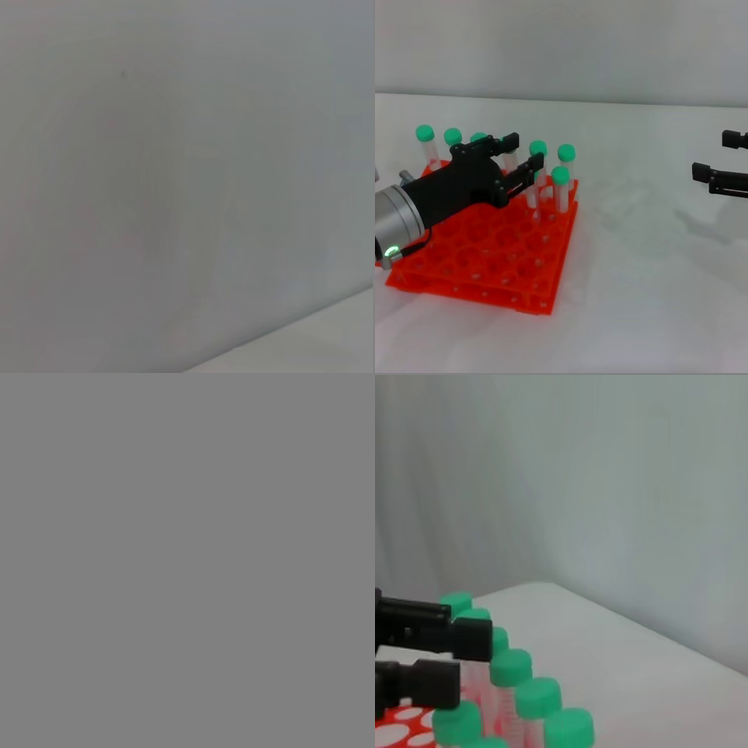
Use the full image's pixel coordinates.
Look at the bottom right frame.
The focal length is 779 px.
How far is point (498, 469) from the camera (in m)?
0.88
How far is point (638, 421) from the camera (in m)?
0.65
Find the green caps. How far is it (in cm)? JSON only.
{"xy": [511, 666], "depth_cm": 38.0}
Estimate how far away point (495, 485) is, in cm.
89.9
